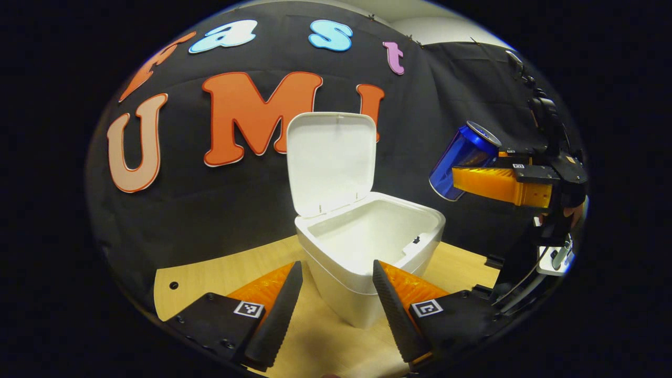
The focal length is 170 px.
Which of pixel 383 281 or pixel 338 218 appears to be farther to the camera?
pixel 338 218

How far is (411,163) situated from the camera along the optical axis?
769 millimetres

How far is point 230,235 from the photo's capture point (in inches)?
18.76

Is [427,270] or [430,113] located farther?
[430,113]

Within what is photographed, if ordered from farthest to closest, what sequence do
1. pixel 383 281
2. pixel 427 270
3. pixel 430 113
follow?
pixel 430 113 > pixel 427 270 > pixel 383 281

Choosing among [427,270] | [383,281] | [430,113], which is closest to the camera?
[383,281]

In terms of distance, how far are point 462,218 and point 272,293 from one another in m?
0.889

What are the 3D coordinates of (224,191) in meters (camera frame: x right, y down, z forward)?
(-0.332, -0.002, 0.422)

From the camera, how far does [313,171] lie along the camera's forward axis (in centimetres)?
27.5

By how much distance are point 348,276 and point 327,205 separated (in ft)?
0.580

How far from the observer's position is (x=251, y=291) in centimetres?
8.0

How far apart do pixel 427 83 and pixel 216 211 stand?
1109mm

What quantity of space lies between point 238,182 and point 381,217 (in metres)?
0.415

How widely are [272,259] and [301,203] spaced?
0.377 metres

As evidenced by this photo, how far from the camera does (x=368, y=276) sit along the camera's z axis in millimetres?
150

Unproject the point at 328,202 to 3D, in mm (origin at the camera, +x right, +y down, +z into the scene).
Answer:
(-13, 22, 319)

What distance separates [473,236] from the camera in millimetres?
619

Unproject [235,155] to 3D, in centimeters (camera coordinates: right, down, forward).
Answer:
(-28.5, -11.7, 40.5)

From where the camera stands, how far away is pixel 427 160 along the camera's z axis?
2.361ft

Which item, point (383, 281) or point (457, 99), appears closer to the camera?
point (383, 281)

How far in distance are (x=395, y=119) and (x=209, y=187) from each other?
0.822 m

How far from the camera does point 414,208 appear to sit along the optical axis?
0.302m

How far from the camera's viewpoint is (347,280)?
16.7 centimetres
